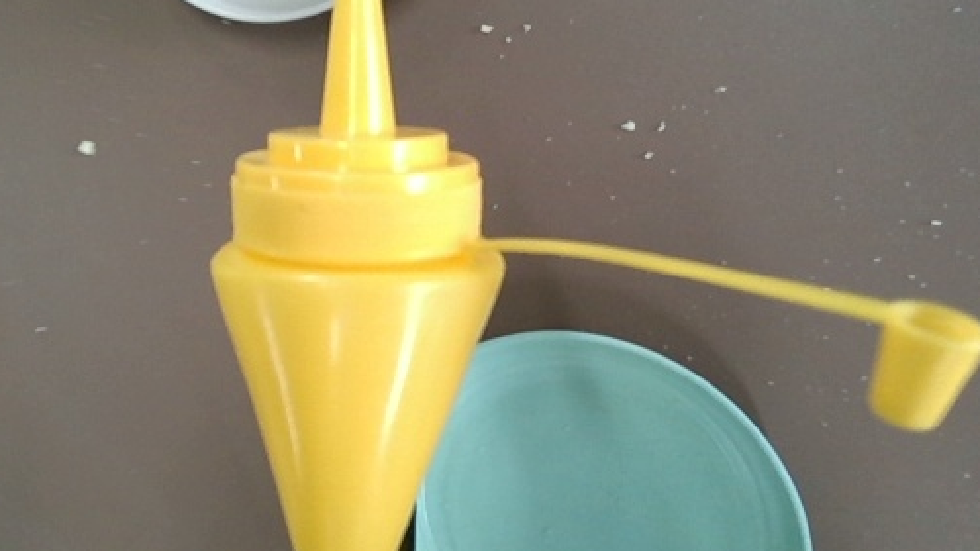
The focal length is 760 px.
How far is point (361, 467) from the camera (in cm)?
10.8
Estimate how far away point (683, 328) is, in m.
0.33
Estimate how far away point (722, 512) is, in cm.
32.8
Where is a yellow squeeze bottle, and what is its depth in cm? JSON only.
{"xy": [355, 277], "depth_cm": 10.1}
